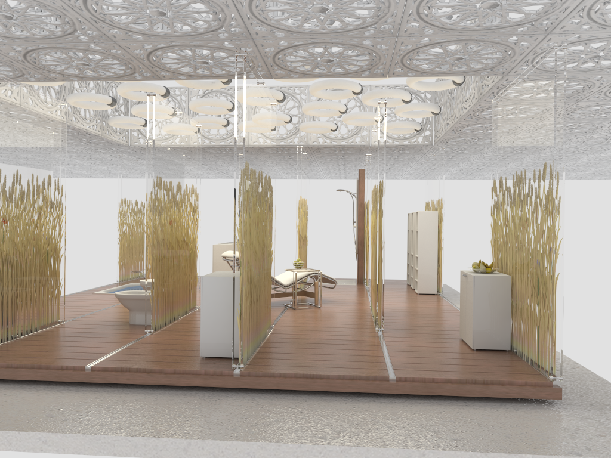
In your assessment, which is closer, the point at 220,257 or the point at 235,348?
the point at 235,348

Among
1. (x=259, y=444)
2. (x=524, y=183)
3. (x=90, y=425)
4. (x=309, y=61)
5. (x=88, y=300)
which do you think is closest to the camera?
(x=259, y=444)

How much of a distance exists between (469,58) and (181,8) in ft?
8.88

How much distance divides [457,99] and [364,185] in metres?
3.47

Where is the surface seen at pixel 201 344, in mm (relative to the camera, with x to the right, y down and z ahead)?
(-923, 1024, 4693)

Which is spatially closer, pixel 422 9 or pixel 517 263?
pixel 422 9

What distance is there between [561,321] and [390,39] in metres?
2.69

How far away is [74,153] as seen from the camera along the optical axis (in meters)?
12.1

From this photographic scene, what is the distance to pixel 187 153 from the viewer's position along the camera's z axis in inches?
269

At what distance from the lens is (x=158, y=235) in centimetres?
585

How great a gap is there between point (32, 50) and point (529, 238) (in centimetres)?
482

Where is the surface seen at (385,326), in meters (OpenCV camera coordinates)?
(0.96, 1.16, 6.30)

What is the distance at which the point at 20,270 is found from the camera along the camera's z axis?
5.42 m

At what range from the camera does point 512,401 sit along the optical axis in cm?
411

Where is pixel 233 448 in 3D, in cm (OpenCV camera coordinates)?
(-45, 137, 330)

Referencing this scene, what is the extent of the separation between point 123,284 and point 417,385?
7.79m

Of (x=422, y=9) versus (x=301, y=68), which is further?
(x=301, y=68)

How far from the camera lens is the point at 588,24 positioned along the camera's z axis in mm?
4159

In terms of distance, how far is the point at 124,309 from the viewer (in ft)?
24.0

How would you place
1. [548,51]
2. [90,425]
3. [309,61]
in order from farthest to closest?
[309,61]
[548,51]
[90,425]

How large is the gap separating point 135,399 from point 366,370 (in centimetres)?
184

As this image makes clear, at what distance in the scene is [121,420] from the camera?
143 inches

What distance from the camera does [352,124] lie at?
9391mm
